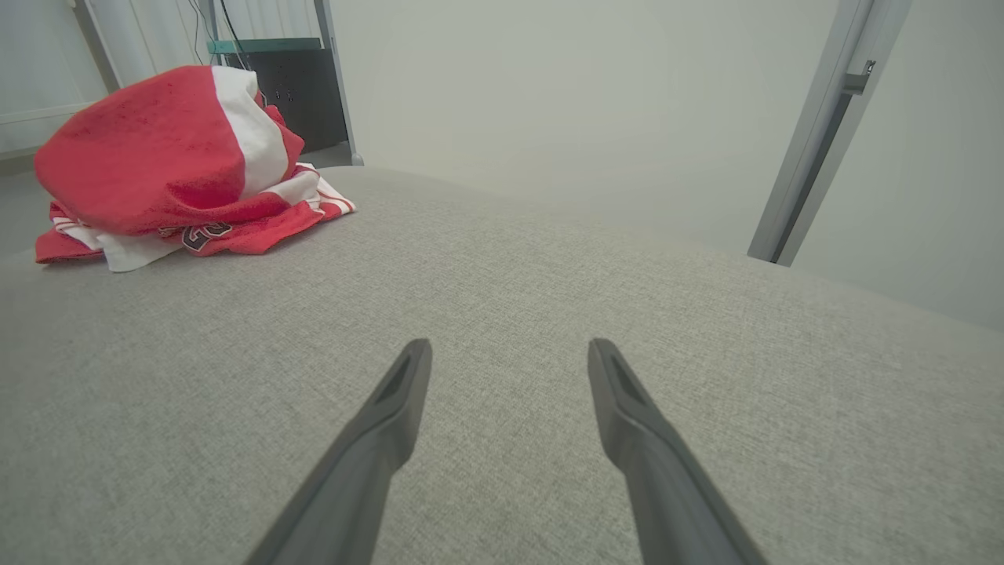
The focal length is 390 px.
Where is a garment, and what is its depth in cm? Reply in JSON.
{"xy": [158, 173], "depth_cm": 25.2}
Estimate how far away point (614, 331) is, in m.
0.20
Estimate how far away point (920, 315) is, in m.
0.23
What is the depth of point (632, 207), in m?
0.65
